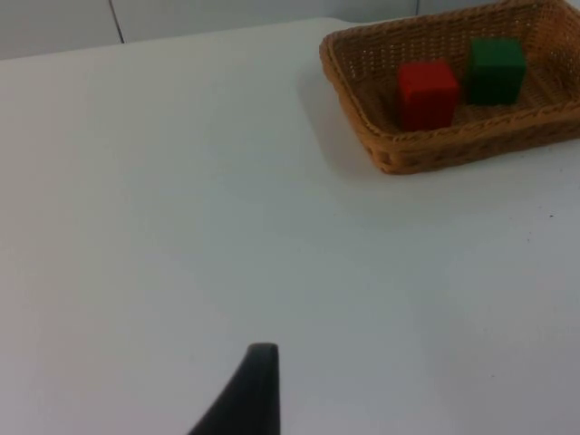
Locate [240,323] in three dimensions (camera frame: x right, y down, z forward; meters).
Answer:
(-0.043, 0.078, 0.451)

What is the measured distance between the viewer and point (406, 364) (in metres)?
0.423

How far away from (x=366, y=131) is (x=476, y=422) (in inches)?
9.92

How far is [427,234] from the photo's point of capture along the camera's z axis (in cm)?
50.3

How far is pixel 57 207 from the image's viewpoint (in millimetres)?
542

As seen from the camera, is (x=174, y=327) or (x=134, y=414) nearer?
(x=134, y=414)

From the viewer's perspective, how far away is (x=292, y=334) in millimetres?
443

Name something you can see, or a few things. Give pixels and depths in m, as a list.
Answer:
- basket (471,149): 0.533 m

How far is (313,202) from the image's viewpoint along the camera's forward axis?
53.4cm

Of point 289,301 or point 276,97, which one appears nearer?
point 289,301

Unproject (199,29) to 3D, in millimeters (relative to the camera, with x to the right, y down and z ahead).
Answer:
(-123, -259, 730)

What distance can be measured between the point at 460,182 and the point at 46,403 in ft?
1.335

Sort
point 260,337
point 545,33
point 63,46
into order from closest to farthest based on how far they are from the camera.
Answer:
point 260,337 < point 545,33 < point 63,46

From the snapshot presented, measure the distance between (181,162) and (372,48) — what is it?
0.243 metres

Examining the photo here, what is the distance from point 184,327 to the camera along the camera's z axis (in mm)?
450

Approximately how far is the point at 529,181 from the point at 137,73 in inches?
18.26

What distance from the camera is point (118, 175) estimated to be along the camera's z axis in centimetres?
56.8

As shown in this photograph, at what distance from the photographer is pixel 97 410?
0.408 meters
